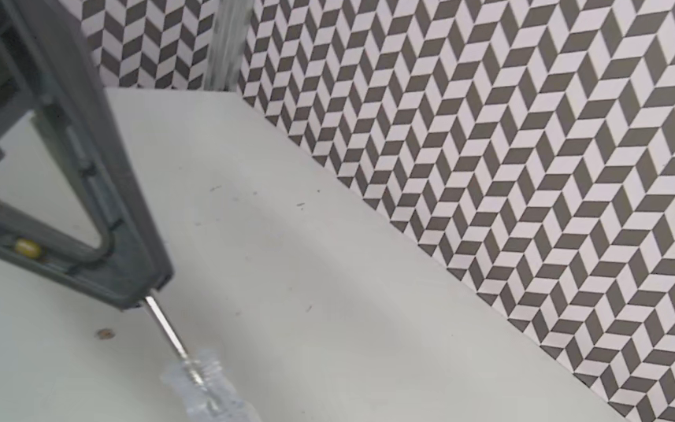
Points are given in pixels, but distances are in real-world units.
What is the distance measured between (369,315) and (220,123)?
39.1 centimetres

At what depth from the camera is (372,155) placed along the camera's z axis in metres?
0.70

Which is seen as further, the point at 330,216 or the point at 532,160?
the point at 330,216

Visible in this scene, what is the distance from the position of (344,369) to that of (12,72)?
345mm

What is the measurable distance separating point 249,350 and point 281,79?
0.45 m

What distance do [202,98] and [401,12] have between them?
1.092 feet

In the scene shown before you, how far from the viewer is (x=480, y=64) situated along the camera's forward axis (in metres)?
0.60

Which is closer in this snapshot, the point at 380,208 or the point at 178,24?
the point at 380,208

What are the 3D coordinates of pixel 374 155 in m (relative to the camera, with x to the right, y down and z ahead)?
(0.055, -0.061, 0.701)

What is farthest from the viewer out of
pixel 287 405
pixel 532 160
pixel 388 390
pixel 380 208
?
pixel 380 208

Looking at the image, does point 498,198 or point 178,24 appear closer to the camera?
point 498,198

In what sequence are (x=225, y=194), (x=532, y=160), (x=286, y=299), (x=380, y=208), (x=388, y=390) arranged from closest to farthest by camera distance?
(x=388, y=390), (x=286, y=299), (x=532, y=160), (x=225, y=194), (x=380, y=208)

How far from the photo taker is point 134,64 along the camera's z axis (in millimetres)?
781

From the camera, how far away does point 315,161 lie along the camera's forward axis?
769mm

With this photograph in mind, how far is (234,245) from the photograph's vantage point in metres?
0.55

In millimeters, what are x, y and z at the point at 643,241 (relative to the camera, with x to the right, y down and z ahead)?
(314, 28, 500)

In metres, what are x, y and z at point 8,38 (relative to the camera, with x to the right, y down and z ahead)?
(-0.071, -0.033, 0.139)

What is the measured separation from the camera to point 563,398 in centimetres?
49.5

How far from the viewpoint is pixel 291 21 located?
2.512ft

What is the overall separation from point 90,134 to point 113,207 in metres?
0.02

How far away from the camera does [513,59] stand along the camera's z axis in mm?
574

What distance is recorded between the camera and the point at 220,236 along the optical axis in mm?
553

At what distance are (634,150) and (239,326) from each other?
408 mm
